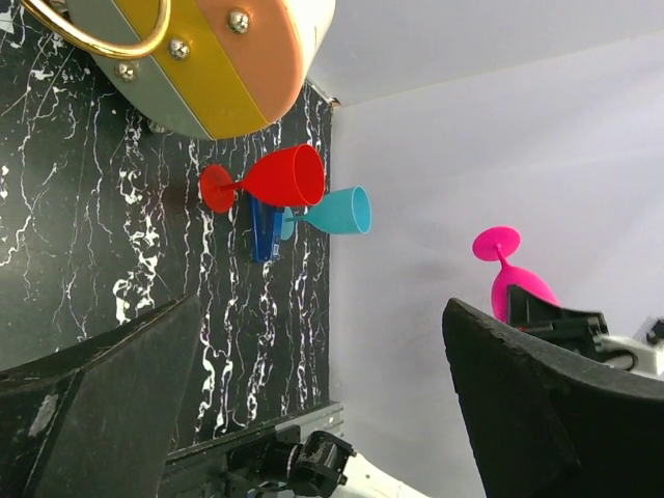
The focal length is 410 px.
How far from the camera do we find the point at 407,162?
95.5cm

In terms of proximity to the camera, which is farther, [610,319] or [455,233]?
[455,233]

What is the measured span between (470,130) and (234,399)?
732mm

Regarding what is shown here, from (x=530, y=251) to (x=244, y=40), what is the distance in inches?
26.02

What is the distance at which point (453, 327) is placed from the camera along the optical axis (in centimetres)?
13.5

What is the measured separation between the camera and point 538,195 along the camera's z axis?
0.80 m

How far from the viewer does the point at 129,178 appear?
19.25 inches

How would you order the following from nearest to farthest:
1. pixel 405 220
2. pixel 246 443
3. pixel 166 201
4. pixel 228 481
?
pixel 166 201 < pixel 228 481 < pixel 246 443 < pixel 405 220

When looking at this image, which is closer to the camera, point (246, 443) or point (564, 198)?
point (246, 443)

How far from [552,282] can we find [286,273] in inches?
19.83

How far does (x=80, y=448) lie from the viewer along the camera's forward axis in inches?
3.03

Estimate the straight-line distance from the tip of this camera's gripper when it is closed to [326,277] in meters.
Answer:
0.78

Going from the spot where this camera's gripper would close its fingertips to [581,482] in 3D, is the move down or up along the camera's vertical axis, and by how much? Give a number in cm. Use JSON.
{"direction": "down", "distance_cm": 2.1}

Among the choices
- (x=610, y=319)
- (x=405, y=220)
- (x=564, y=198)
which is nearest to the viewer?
(x=610, y=319)

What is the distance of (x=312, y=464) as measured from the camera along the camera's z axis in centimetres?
58.7

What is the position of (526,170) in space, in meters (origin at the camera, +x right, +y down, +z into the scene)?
(0.413, -0.166, 0.824)

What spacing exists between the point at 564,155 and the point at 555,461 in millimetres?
868

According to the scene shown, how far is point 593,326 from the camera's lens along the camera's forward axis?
424 mm

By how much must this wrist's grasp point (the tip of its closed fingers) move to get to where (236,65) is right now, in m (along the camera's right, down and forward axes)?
(-0.087, -0.205, 0.256)

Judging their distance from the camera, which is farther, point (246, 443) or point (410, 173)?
point (410, 173)

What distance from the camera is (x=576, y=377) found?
0.250 feet

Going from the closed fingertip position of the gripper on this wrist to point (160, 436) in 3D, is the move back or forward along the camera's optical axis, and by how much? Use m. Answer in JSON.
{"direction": "back", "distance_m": 0.035}

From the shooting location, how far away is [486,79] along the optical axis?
903 mm

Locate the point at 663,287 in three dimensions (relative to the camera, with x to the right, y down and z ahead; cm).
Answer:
(57.1, 6.1, 67.6)

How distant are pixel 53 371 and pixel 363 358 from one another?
0.88 meters

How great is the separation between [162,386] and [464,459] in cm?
83.2

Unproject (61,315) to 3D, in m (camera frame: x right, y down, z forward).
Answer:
(-0.266, 0.065, 0.408)
